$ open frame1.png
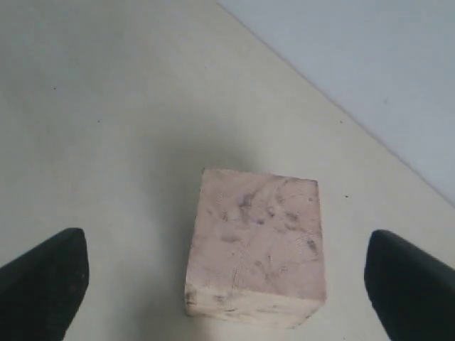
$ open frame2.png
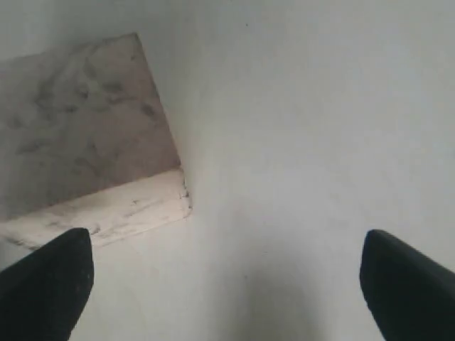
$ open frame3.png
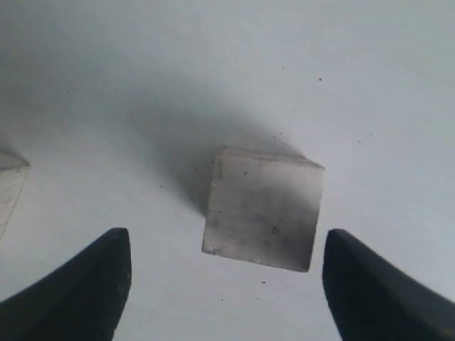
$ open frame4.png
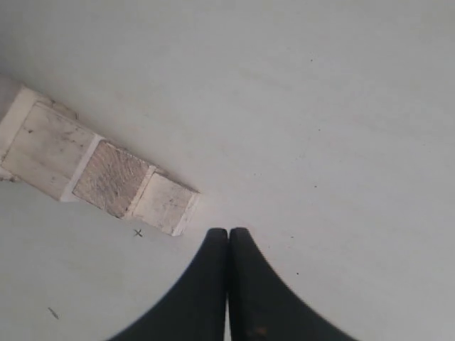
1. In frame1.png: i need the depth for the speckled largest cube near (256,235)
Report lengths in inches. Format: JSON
{"value_in": 8.1}
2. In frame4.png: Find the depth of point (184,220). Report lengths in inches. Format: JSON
{"value_in": 12.1}
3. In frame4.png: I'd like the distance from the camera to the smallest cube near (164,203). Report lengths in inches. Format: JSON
{"value_in": 11.5}
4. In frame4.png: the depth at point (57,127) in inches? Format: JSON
{"value_in": 11.2}
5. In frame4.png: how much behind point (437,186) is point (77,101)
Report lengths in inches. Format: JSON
{"value_in": 2.1}
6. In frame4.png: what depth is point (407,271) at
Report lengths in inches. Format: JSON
{"value_in": 11.7}
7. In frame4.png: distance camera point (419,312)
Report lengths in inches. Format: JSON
{"value_in": 11.4}
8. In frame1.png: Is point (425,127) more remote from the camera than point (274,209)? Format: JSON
{"value": true}
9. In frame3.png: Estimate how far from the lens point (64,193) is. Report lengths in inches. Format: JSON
{"value_in": 6.9}
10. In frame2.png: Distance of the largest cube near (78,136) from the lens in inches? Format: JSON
{"value_in": 5.7}
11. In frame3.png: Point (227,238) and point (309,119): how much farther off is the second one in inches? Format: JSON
{"value_in": 1.3}
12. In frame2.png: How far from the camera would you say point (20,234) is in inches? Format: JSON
{"value_in": 5.6}
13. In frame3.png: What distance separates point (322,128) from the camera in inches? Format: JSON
{"value_in": 6.4}
